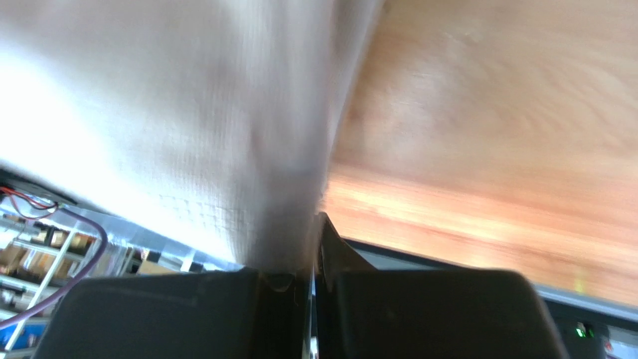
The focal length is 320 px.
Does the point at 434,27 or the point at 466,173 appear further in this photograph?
the point at 466,173

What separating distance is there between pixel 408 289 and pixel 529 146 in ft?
0.301

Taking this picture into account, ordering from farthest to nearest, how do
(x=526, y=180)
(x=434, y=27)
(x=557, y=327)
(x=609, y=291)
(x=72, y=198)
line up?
(x=72, y=198), (x=557, y=327), (x=609, y=291), (x=526, y=180), (x=434, y=27)

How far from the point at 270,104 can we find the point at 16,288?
15.760 ft

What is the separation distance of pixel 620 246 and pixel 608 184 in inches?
2.56

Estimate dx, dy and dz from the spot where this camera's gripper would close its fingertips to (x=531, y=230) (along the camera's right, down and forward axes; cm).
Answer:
(10.7, 0.8, 0.7)

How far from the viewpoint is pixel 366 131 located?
0.115m

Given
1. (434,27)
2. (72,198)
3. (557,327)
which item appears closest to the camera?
(434,27)

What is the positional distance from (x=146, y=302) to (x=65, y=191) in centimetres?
41.3

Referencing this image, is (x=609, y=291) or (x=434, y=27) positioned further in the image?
(x=609, y=291)

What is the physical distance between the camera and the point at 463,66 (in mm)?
80

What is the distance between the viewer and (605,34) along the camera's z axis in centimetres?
6.4

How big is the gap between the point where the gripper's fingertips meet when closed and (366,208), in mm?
46

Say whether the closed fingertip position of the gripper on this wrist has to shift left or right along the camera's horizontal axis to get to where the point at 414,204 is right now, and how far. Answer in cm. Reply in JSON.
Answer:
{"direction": "right", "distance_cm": 5.1}

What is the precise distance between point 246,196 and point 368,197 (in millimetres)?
80

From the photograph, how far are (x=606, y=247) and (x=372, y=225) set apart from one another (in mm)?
118

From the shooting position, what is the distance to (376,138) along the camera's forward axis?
0.118m

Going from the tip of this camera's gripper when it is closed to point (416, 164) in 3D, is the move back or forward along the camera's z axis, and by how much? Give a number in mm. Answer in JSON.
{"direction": "back", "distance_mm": 23}

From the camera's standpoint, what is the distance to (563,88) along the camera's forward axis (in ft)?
0.255

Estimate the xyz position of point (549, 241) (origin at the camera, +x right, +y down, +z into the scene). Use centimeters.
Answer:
(12.0, 3.2, 16.3)

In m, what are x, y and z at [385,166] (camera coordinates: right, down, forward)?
(0.030, -0.005, 0.135)

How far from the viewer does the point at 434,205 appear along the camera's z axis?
6.24 inches

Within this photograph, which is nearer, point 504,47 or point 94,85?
point 504,47

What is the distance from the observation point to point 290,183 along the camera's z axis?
10.6 centimetres

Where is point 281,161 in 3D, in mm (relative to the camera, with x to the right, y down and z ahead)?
(-10, -5, 101)

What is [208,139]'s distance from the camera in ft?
0.328

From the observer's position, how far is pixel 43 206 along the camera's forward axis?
390mm
